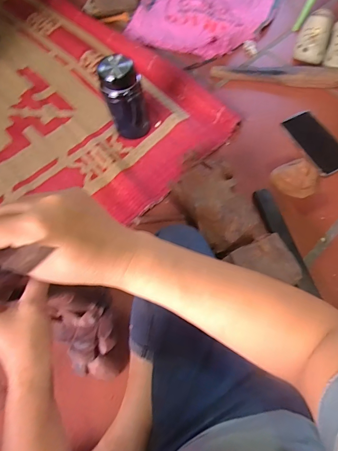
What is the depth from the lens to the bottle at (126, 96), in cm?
78.0
